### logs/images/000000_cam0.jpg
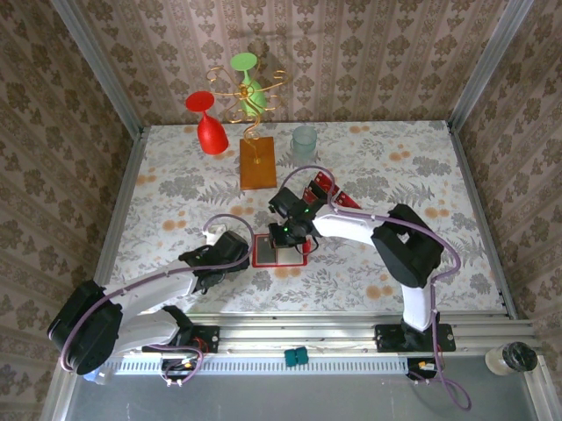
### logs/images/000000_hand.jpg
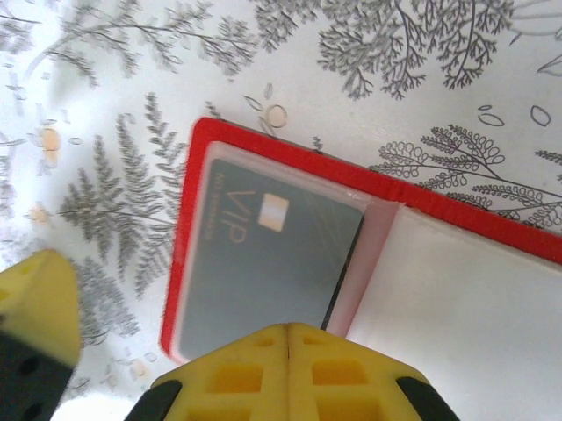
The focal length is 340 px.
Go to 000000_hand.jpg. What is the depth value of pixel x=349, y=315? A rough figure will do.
Estimated at 0.11 m.

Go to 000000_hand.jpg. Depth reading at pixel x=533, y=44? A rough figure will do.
Approximately 0.08 m.

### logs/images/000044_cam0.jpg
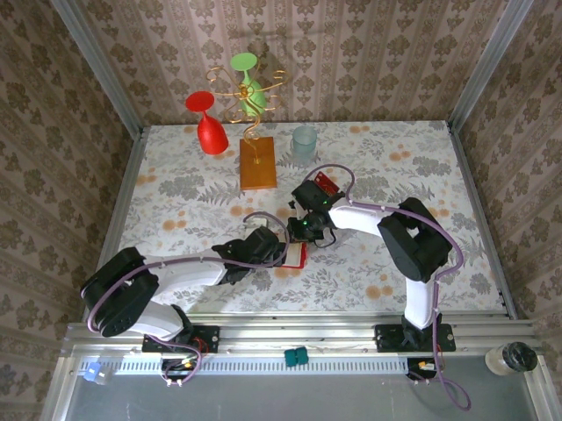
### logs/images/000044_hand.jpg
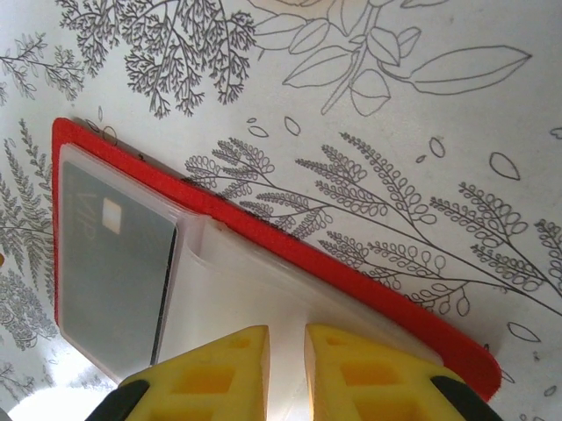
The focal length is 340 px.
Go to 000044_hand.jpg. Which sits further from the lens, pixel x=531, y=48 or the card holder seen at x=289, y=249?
The card holder seen at x=289, y=249, I'd say.

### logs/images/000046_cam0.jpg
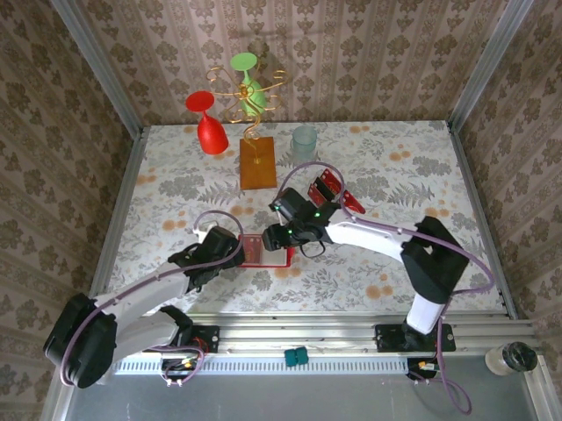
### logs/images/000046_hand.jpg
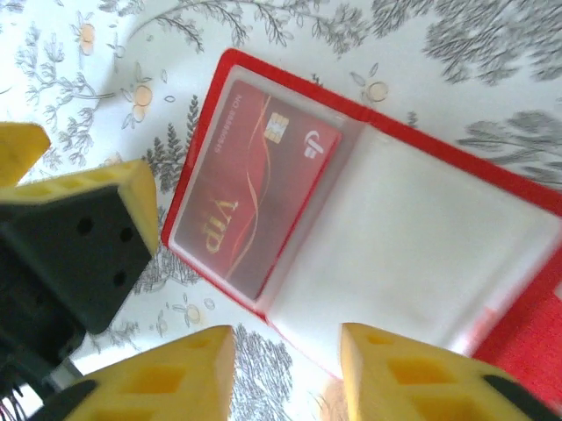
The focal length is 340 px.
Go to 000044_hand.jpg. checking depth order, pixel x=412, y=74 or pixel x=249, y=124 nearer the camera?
Pretty sure it's pixel x=412, y=74.

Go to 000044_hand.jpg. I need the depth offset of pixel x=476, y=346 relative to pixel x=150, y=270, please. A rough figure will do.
-0.04 m, approximately.

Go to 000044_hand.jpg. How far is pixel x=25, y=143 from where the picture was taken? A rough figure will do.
Roughly 0.15 m from the viewpoint.

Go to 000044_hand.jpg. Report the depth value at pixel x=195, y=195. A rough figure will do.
Somewhere near 0.10 m.

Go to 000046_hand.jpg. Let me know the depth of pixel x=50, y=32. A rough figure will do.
Maybe 0.21 m.

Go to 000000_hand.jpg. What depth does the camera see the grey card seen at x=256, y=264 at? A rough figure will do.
It's roughly 0.12 m from the lens.

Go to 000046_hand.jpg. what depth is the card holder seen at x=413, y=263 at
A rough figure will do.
Roughly 0.13 m.

